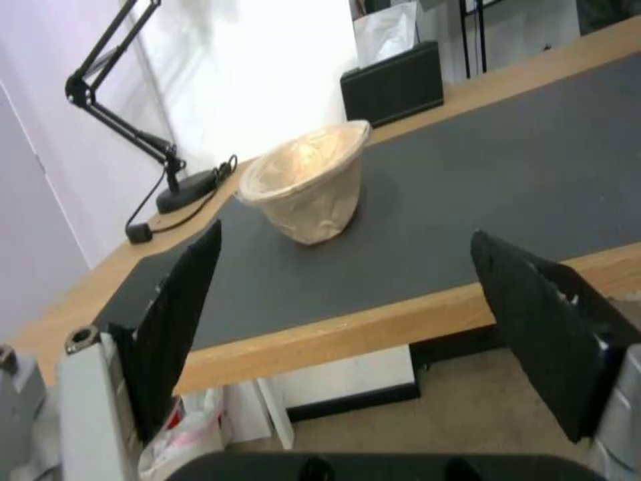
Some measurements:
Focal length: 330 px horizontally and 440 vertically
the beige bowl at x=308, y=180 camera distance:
11 inches
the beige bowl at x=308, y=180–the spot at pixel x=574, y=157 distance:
11 inches
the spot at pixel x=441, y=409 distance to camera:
43 inches
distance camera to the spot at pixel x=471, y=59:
96 inches
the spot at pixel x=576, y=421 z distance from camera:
3 inches
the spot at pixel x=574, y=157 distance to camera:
13 inches
